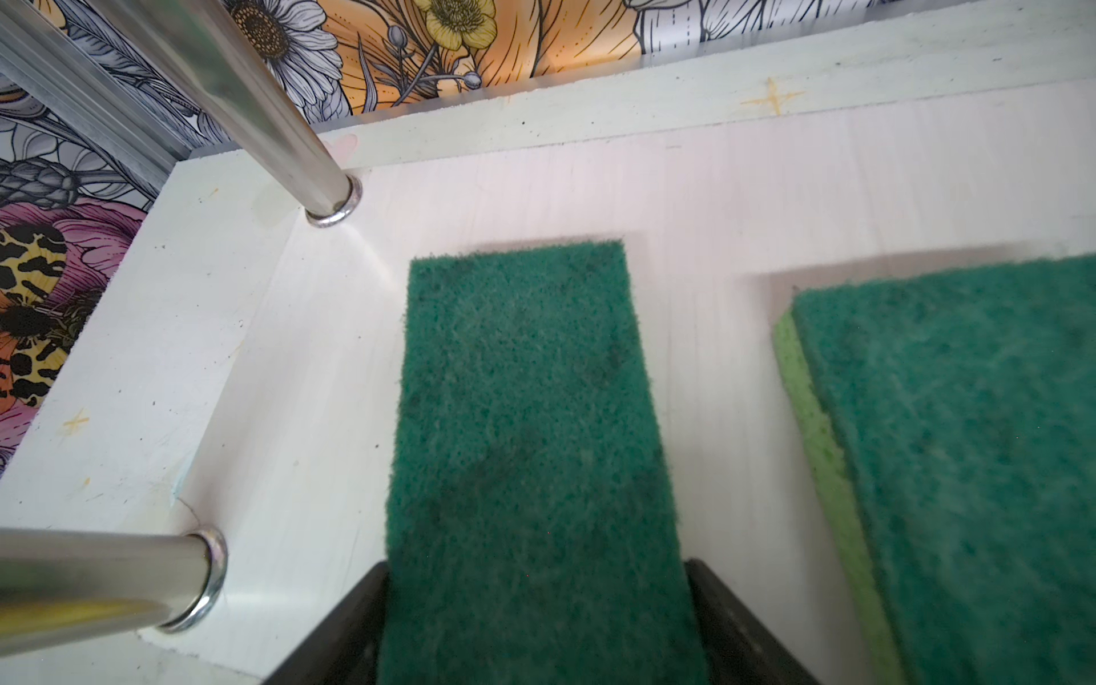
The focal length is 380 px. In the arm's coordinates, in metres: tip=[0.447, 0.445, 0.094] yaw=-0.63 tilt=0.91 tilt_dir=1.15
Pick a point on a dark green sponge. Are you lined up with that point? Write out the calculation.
Dark green sponge: at (521, 415)
Where the gripper would land if it went straight down: (532, 582)
Error right in the image ≈ 0.000 m
Error up in the image ≈ 0.036 m
Image right, in the arm's axes = (cos(yaw), sin(yaw)) = (cos(-0.63), sin(-0.63)) = (0.808, -0.589)
Image up, in the arm's axes = (-sin(yaw), cos(yaw)) = (0.589, 0.808)
Move = error right × image right + error up × image up = 0.000 × (0.808, -0.589) + 0.036 × (0.589, 0.808) = (0.021, 0.029) m
New position = tip + move = (0.447, 0.445) + (0.021, 0.029) = (0.468, 0.474) m
Distance to move = √(0.021² + 0.029²) = 0.036 m
Lined up (within 0.02 m)? 0.036 ≥ 0.02, so no
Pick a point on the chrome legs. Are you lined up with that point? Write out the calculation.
Chrome legs: at (273, 119)
Where the gripper would land if it went straight down: (532, 582)
Error right in the image ≈ -0.099 m
Error up in the image ≈ 0.152 m
Image right, in the arm's axes = (cos(yaw), sin(yaw)) = (cos(-0.63), sin(-0.63)) = (0.808, -0.589)
Image up, in the arm's axes = (-sin(yaw), cos(yaw)) = (0.589, 0.808)
Move = error right × image right + error up × image up = -0.099 × (0.808, -0.589) + 0.152 × (0.589, 0.808) = (0.010, 0.181) m
New position = tip + move = (0.447, 0.445) + (0.010, 0.181) = (0.457, 0.626) m
Distance to move = √(0.010² + 0.181²) = 0.181 m
Lined up (within 0.02 m)? 0.181 ≥ 0.02, so no
